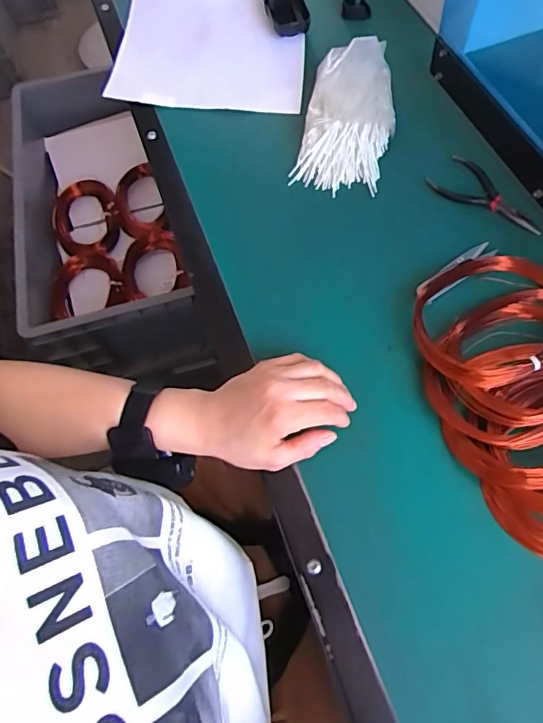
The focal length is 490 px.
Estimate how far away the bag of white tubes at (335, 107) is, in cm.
58.2
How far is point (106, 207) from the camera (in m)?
0.943
